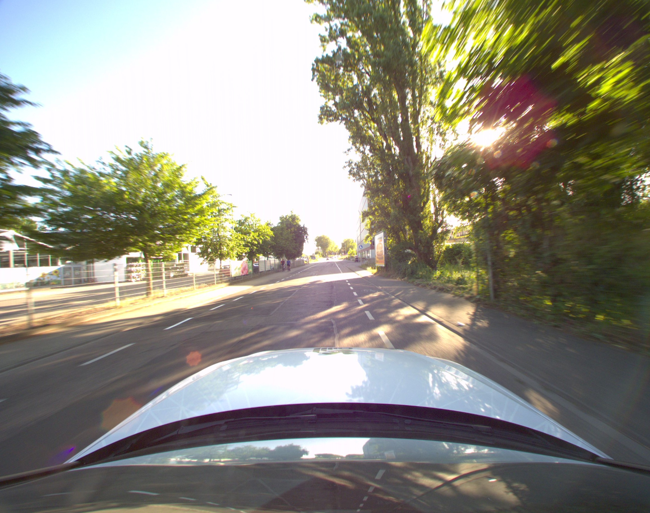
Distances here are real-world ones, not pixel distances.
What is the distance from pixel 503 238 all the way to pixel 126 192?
13.0 meters

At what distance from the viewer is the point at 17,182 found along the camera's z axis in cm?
607

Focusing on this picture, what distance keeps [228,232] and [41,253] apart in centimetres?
994

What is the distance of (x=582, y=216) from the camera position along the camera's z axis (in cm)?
470

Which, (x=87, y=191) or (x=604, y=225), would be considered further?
(x=87, y=191)

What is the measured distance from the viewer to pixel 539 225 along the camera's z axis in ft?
19.6

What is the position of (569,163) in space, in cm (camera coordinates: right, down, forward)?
(431, -162, 437)

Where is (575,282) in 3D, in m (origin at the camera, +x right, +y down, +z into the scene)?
(4.41, 0.49, 4.37)

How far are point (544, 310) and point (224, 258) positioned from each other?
18858mm

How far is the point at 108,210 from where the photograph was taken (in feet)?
28.2

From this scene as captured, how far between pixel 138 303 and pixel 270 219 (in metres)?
24.2

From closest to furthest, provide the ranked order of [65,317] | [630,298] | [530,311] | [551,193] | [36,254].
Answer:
1. [630,298]
2. [530,311]
3. [551,193]
4. [65,317]
5. [36,254]

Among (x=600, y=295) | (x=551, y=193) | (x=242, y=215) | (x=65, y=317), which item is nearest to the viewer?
(x=600, y=295)

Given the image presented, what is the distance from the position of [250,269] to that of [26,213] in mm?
18671

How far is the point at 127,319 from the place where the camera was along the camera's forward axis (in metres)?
7.65

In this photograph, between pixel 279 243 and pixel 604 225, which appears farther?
pixel 279 243

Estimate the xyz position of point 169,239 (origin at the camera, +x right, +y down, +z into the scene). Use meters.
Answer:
(-7.13, -0.69, 10.82)

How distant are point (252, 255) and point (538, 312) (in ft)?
75.1

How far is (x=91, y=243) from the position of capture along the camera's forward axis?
33.7ft

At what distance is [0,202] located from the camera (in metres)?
4.65

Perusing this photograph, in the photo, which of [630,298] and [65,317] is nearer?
[630,298]

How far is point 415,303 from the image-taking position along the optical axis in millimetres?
7877

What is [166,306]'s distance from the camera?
992 centimetres
